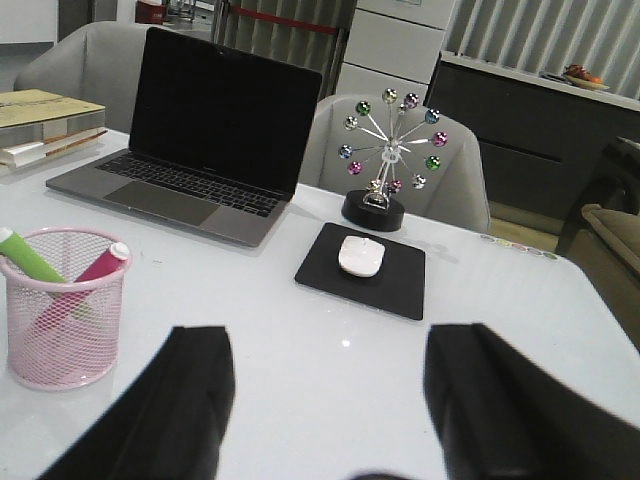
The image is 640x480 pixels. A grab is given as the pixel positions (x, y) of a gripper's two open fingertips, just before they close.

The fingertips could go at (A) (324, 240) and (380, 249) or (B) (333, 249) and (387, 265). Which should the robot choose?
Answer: B

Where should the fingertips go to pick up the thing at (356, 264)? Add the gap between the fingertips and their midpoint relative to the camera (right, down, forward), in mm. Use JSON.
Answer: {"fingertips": [[331, 255], [386, 271]], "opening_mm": 77, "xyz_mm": [56, 47, 665]}

